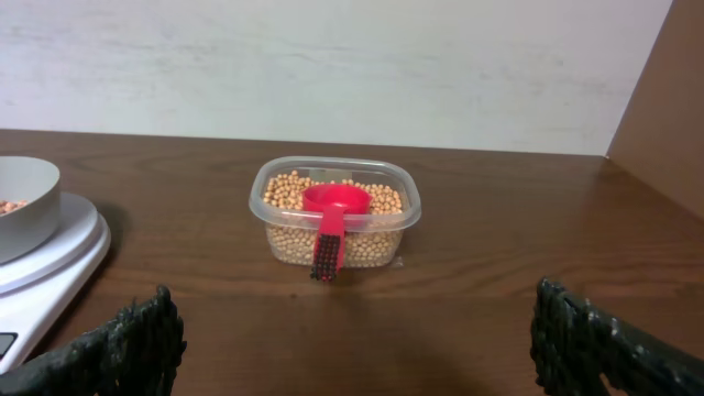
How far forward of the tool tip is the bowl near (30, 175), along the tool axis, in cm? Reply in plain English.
The forward distance from the fingertips along the tool axis to the bowl near (30, 175) is 23 centimeters.
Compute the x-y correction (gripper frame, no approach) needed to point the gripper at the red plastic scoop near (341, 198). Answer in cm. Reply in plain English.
Aligning the claw with the red plastic scoop near (341, 198) in the gripper's frame takes 1 centimeter to the left and 8 centimeters down.
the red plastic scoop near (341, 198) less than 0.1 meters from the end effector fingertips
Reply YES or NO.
NO.
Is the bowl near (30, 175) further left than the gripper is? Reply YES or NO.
YES.
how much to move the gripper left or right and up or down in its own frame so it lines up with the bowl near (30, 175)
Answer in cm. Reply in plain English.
To line the gripper up with the bowl near (30, 175) in its own frame, it should move 29 centimeters left and 5 centimeters down.
